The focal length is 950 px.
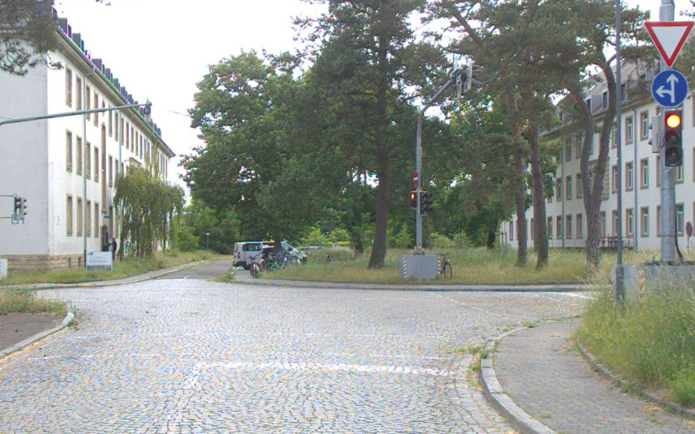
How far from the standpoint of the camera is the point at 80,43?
60.0 meters

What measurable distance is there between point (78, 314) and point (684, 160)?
2151 inches

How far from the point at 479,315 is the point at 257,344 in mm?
8348

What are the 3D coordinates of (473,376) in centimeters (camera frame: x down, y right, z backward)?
(190, 157, -1194)

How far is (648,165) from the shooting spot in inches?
2884

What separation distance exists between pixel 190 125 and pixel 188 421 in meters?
50.5

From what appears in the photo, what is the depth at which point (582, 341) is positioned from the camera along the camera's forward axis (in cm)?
1419

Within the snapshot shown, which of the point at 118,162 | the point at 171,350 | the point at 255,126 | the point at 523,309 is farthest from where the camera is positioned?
the point at 118,162

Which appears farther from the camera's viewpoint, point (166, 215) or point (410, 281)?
point (166, 215)

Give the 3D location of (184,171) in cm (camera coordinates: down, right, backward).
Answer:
(-256, -965, -5592)

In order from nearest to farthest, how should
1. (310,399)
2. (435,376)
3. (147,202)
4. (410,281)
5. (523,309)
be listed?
(310,399)
(435,376)
(523,309)
(410,281)
(147,202)

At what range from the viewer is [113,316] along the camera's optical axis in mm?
20961

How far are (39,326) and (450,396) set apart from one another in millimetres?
10563

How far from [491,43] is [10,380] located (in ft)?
100

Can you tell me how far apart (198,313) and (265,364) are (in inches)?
380

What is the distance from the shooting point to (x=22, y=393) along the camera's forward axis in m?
10.1

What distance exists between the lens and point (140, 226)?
67767 millimetres

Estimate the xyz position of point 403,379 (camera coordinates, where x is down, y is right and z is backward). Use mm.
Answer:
(1855, 667, -11424)

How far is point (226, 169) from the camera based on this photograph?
59660mm

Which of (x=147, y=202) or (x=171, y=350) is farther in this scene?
(x=147, y=202)

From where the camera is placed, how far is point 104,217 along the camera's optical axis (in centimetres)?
6426

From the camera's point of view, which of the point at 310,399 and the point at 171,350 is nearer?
the point at 310,399

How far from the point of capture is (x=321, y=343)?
15.1 meters
